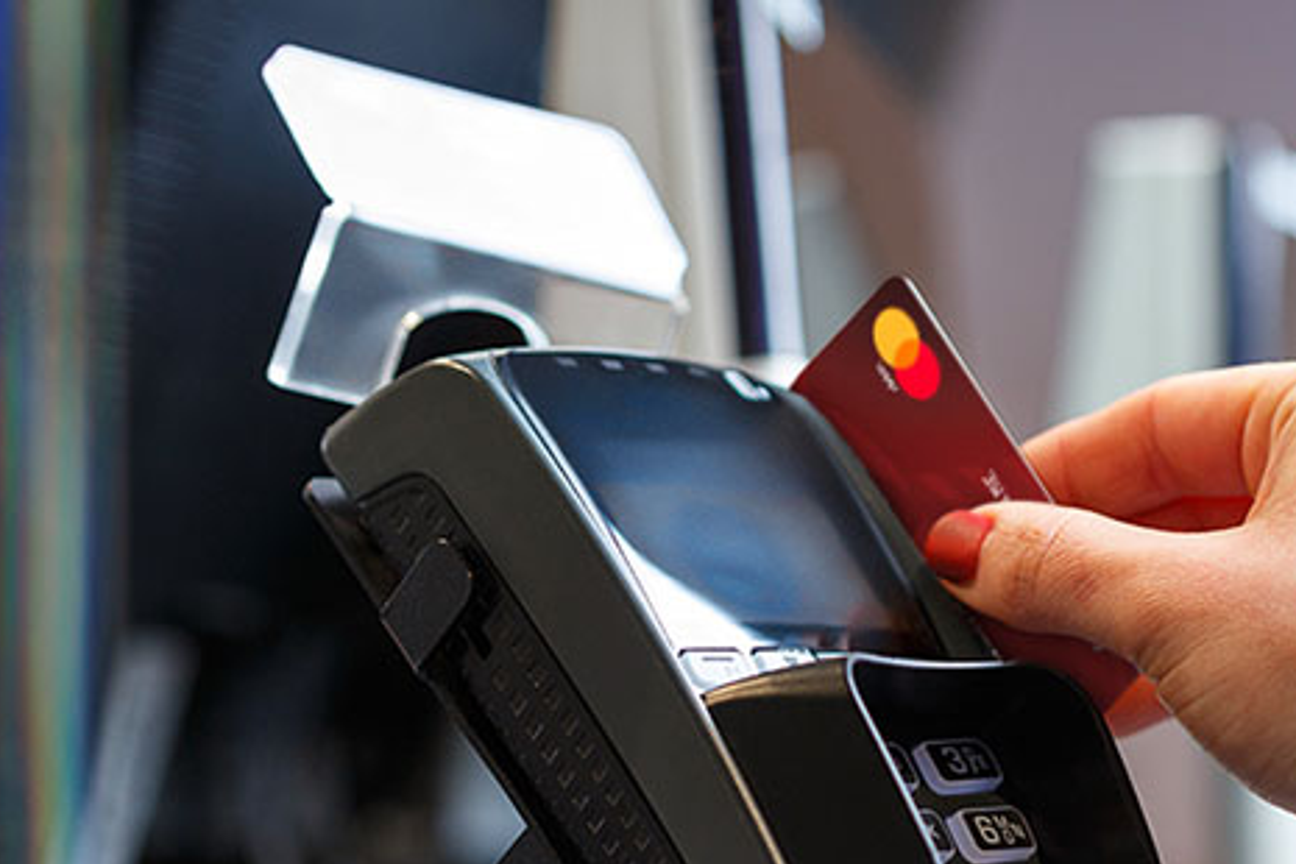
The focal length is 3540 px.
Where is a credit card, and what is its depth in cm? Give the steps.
Position in the image: (935, 450)
Edge pixels: (851, 321), (1107, 706)
Span in pixels = √((1107 − 851)² + (706 − 321)²) = 462 px
True span ≈ 8.5 cm
Depth = focal length × true span / span in pixels = 3540 × 8.5 / 462 = 65.1 cm
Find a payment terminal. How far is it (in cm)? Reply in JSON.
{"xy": [776, 776], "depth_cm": 56.8}
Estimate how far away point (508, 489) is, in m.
0.589
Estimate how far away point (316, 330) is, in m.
0.657
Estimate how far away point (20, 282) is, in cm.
77.9
